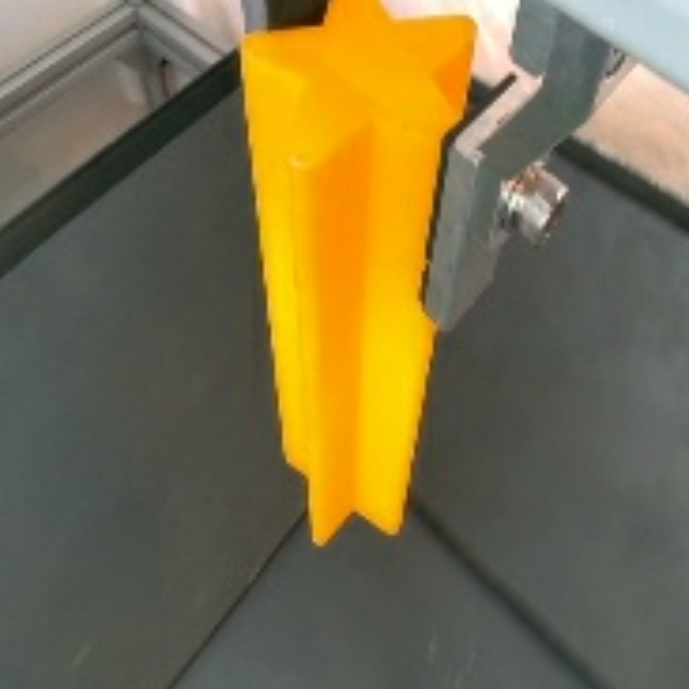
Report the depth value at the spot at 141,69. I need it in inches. Approx. 33.5 inches
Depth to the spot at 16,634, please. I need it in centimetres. Approx. 32.1 centimetres
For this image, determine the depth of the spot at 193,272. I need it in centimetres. Approx. 37.5 centimetres
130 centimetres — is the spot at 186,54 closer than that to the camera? Yes
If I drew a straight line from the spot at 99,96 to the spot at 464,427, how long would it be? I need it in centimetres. Approx. 71.9 centimetres
